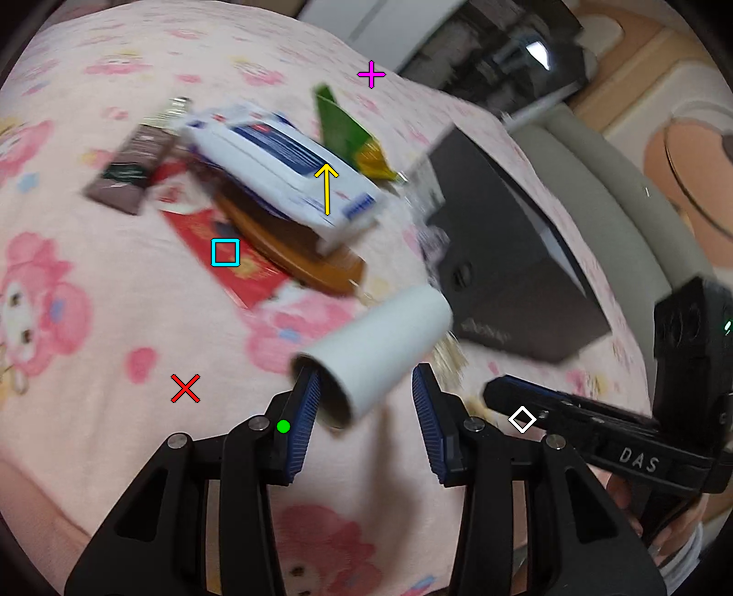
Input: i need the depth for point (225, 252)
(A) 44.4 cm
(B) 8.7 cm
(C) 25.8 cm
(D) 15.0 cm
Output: D
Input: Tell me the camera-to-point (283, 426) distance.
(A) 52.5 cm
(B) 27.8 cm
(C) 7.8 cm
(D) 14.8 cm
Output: C
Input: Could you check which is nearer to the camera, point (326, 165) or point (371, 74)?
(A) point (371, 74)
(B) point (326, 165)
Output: B
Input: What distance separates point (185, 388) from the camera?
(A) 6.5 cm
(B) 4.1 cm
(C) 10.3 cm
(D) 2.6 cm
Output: C
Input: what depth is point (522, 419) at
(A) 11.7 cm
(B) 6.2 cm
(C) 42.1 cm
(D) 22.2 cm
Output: A
